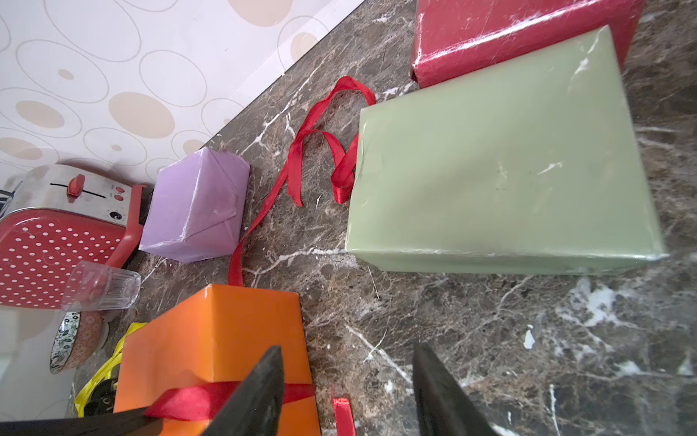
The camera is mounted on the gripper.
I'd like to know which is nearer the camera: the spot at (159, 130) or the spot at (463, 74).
spot at (463, 74)
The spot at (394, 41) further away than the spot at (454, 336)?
Yes
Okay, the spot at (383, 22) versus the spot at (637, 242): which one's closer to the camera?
spot at (637, 242)
